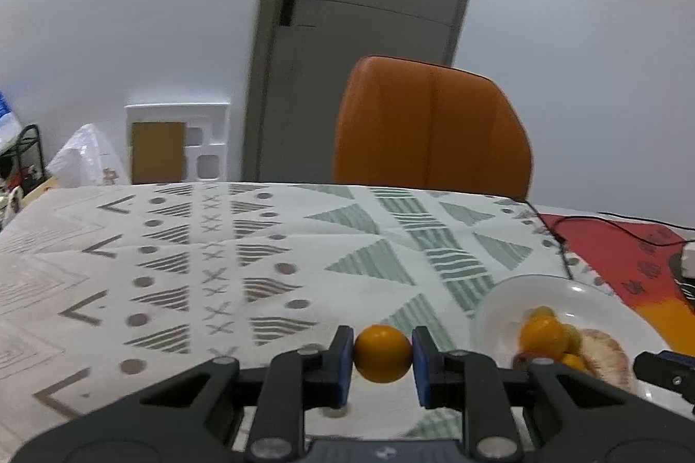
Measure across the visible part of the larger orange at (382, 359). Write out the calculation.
Actual size ~ 2.0 cm
Edges: (382, 325), (382, 383)
Size in the image = 383 - 325 = 58 px
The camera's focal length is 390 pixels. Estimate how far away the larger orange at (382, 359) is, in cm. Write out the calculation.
Distance from the camera = focal length * actual size / size in the image = 390 * 2.0 / 58 = 13.4 cm
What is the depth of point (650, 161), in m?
0.806
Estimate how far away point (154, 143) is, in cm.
136.6
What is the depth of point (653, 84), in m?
0.757
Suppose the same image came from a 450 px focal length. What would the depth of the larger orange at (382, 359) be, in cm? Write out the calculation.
Distance from the camera = focal length * actual size / size in the image = 450 * 2.0 / 58 = 15.5 cm
